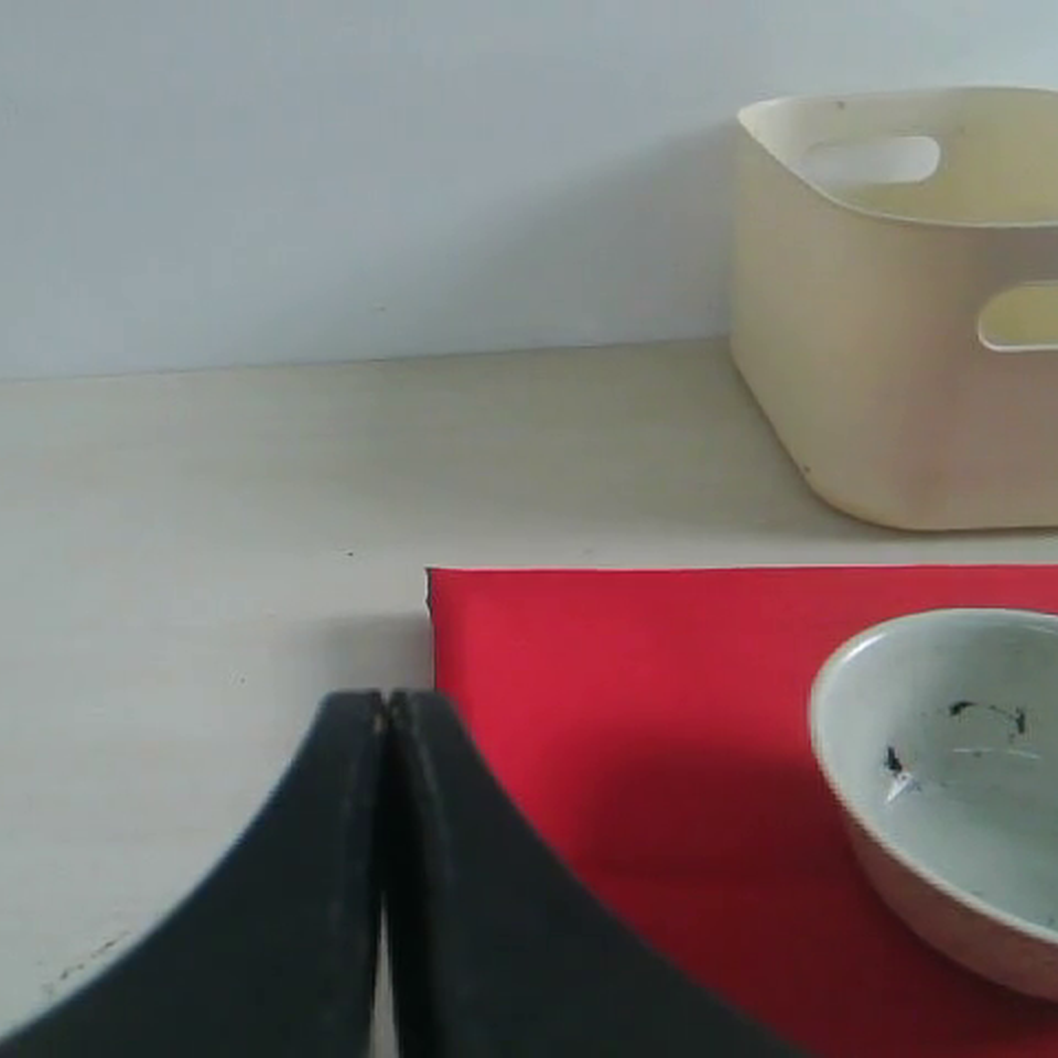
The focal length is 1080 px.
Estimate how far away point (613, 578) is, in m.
0.46
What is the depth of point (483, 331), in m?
0.69
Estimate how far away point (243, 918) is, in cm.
7.3
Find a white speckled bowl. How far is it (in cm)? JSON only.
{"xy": [948, 715], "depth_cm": 34.1}
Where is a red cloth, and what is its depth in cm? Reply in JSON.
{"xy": [635, 704], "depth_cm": 39.2}
